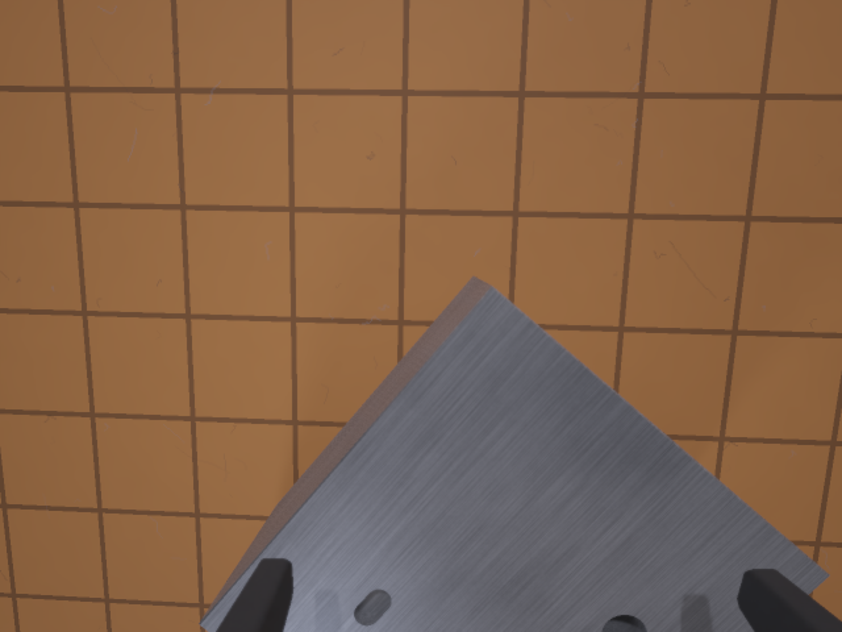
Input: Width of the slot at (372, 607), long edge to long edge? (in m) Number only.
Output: 0.007
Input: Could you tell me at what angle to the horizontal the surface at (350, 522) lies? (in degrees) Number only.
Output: 0
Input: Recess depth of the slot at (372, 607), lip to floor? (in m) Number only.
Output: 0.005
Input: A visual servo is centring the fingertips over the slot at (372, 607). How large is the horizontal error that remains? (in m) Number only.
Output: 0.049
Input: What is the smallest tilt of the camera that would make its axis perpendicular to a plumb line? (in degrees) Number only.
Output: 82
